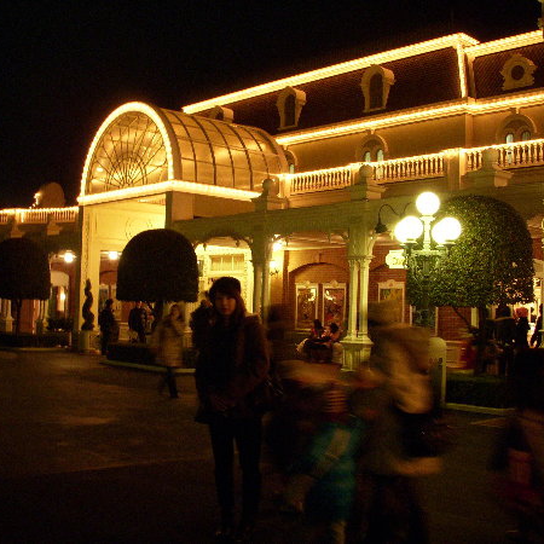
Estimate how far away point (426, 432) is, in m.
4.58
